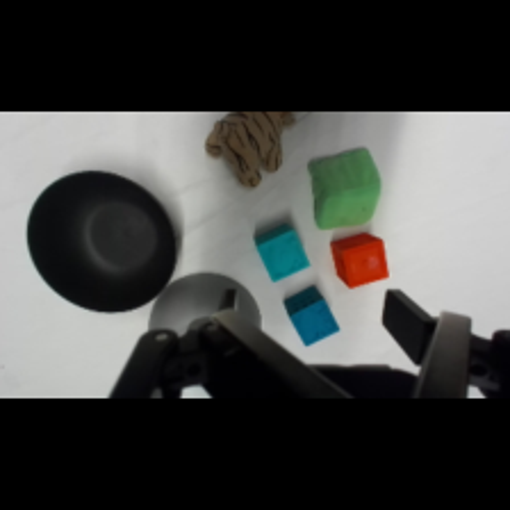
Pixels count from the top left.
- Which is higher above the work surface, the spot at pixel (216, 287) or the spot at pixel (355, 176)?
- The spot at pixel (355, 176)
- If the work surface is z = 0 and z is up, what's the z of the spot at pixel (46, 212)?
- About 4.0 cm
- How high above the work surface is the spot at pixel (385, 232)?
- About 0.0 cm
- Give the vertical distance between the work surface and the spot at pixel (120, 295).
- About 3.2 cm
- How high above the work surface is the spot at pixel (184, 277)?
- About 0.0 cm
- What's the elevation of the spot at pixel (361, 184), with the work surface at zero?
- About 4.8 cm
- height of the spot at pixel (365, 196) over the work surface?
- About 4.9 cm
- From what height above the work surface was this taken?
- About 40.2 cm
